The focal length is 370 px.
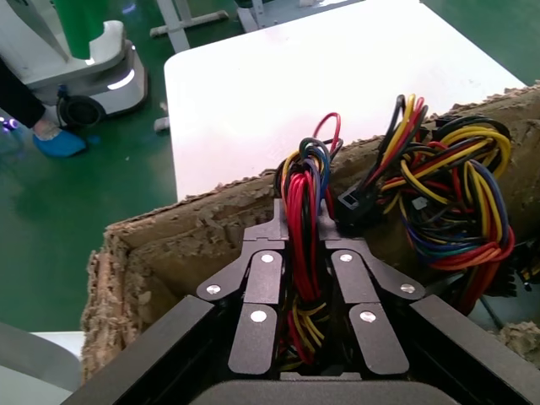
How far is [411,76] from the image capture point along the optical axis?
637 mm

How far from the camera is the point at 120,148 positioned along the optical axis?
1.597m

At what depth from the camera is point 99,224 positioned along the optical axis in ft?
4.410

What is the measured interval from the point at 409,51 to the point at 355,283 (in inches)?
27.26

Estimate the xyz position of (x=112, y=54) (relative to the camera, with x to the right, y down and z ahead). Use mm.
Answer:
(-645, -607, 1518)

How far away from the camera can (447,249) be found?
16.0 cm

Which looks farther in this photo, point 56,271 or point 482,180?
point 56,271

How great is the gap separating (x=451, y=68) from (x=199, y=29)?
72.98 inches

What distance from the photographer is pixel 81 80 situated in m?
1.569

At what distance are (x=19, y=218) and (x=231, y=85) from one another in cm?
120.9

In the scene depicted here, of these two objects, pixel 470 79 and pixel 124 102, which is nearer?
pixel 470 79

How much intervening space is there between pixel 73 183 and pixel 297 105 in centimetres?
122.0

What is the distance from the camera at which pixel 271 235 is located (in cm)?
13.0

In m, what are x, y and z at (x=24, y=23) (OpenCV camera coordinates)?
(-0.855, -0.623, 1.288)

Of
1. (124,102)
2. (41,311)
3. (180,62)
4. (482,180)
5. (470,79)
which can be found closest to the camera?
(482,180)

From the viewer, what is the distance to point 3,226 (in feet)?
4.783

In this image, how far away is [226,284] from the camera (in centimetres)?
10.3
